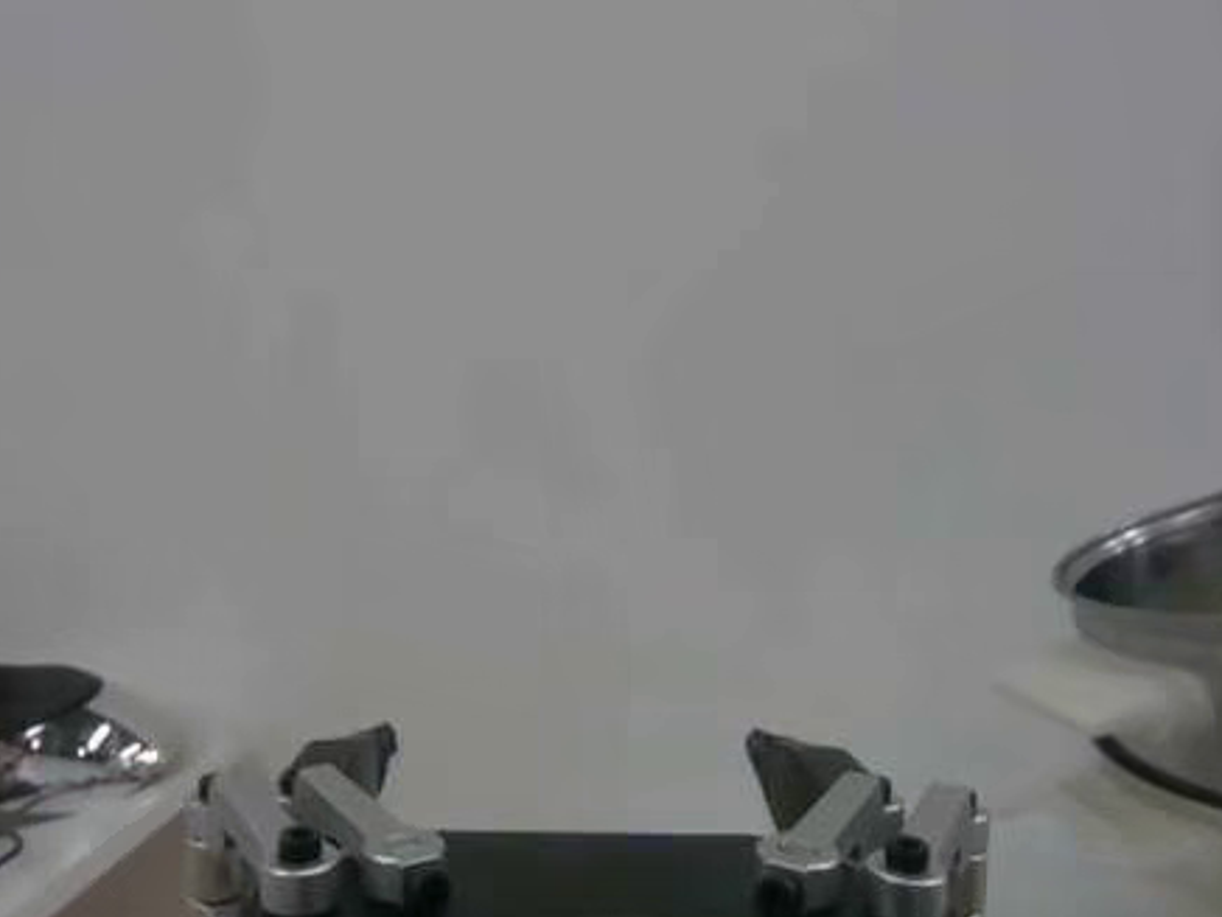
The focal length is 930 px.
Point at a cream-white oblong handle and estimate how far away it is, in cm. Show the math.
Position in the image: (1108, 694)
Edge pixels: (1014, 669), (1209, 723)
Size in pixels = sqrt((1209 - 1014)^2 + (723 - 669)^2) = 202 px
Physical size: about 7.5 cm
Distance = focal length * physical size / size in pixels = 930 * 7.5 / 202 = 34.5 cm
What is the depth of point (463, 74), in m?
0.671
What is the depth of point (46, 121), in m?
0.698
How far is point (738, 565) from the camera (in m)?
0.677
